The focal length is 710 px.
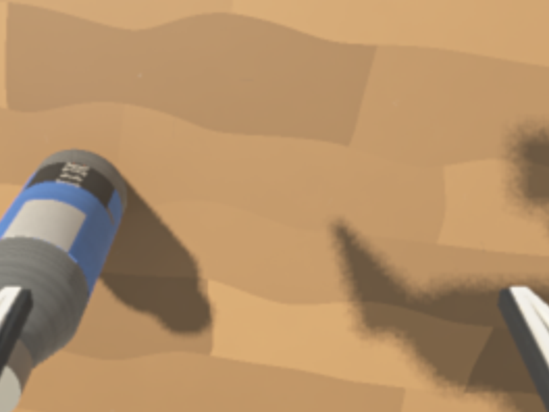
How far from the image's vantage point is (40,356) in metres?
0.267

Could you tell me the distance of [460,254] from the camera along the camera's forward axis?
0.385 meters

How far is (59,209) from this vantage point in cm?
30.5

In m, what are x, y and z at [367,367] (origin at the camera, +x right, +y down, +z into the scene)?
(0.053, 0.092, 0.422)

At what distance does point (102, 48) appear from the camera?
0.330m

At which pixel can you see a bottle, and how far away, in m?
[46, 259], 0.276 m

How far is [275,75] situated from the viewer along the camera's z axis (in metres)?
0.336

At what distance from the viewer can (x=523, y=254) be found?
385mm

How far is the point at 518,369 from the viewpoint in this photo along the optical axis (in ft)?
1.386

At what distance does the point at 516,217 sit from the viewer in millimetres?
374
